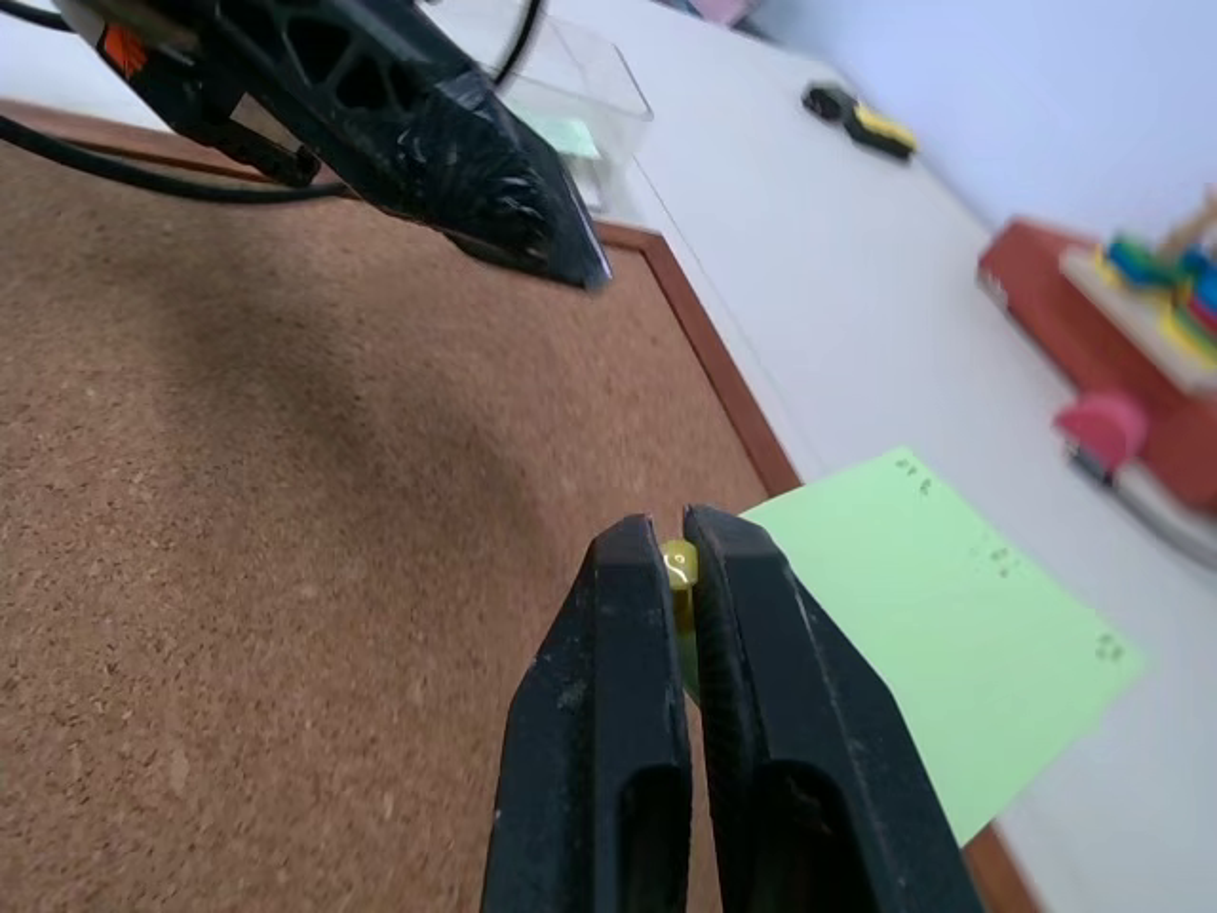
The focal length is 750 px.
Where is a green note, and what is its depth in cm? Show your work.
Location: (999, 666)
Opposite edges: (863, 464), (1054, 755)
Apparent span = √((1054 - 863)² + (755 - 464)²) = 348 px
True span ≈ 6.2 cm
Distance from the camera = focal length × true span / apparent span = 750 × 6.2 / 348 = 13.4 cm
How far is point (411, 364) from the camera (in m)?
0.24
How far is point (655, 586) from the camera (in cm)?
7.7
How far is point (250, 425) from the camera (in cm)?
19.9
